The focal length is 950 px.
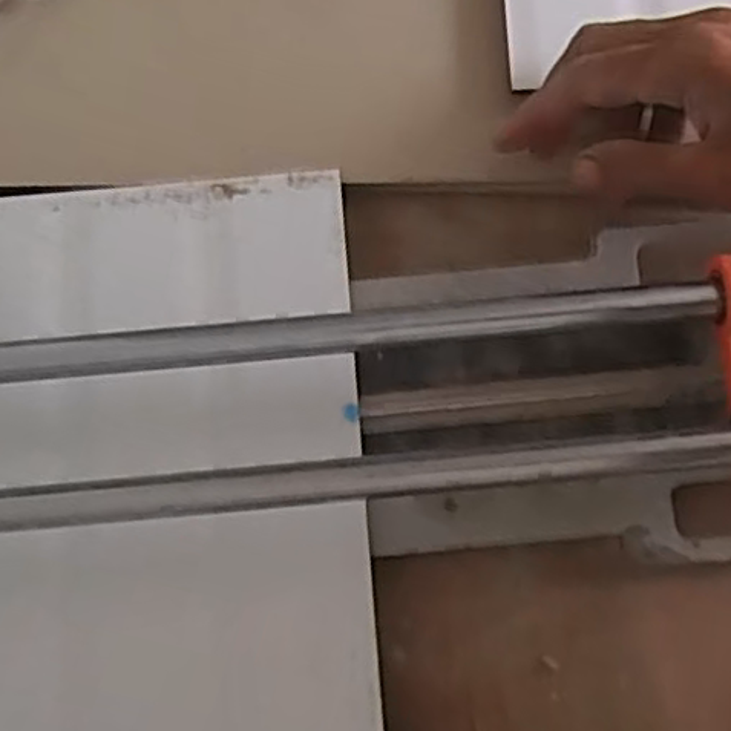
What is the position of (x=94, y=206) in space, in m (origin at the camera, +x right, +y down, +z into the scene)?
(-0.121, -0.072, 0.426)

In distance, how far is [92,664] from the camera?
419 millimetres

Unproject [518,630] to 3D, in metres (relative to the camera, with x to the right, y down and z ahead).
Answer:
(0.067, 0.114, 0.425)

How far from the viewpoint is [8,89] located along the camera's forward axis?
45.9cm

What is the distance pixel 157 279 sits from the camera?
1.377ft

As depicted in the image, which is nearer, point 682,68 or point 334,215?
point 682,68

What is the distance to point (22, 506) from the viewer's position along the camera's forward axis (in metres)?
0.356

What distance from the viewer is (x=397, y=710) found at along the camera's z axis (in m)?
0.420

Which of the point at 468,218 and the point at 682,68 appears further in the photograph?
the point at 468,218

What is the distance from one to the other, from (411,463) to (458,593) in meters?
0.098

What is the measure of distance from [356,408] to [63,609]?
0.150 metres

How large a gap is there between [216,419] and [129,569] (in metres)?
0.073

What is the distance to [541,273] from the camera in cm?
42.6

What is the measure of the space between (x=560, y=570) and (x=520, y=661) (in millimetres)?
42

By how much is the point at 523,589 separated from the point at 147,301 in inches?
8.13

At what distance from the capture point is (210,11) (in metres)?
0.460

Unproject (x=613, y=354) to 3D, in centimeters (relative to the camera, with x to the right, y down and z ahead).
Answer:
(10.9, -0.6, 41.6)

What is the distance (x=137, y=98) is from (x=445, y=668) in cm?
30.4

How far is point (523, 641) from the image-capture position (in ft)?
1.393

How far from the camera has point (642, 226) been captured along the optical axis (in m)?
0.433
